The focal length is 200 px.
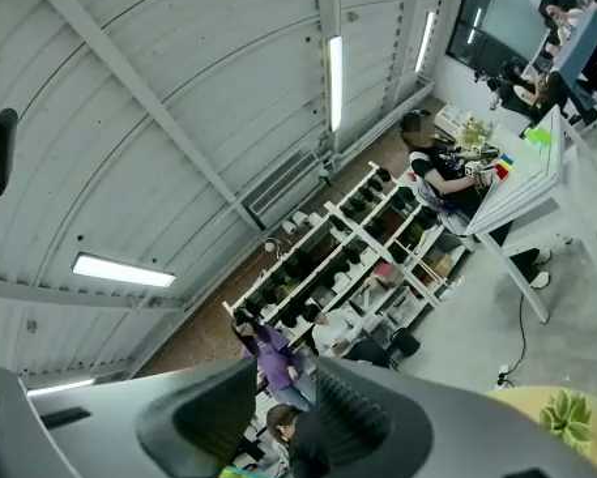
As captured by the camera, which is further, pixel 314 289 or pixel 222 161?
pixel 314 289

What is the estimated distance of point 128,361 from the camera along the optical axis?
9.419ft

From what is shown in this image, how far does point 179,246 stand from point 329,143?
286.1 centimetres

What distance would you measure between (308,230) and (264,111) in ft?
5.39

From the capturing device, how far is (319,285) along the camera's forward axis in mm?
2451

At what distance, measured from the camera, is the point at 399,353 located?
6.374 ft

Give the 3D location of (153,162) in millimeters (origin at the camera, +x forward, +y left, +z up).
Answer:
(1476, 1274, 719)

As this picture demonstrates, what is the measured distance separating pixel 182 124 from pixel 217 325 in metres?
2.96

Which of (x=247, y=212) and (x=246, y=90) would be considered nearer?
(x=246, y=90)

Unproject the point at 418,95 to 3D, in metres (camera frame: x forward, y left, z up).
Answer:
(3.654, -2.691, 3.221)

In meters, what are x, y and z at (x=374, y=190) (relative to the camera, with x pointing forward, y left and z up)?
(2.752, -1.079, 0.707)

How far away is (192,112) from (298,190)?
6.412 feet

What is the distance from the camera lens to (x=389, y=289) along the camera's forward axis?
7.452 feet

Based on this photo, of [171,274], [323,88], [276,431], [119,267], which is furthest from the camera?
[323,88]

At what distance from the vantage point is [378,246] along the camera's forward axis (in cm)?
246.6

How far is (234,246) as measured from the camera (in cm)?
339.5

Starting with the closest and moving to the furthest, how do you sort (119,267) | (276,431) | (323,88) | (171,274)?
(276,431) → (119,267) → (171,274) → (323,88)

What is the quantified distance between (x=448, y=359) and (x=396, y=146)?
373.9 centimetres

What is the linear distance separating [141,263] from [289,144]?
2.55m

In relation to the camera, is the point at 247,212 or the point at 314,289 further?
the point at 247,212

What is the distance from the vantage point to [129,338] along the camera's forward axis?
2.60 meters

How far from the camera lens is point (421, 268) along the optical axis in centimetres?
251.1

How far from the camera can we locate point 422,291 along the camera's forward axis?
2217 mm
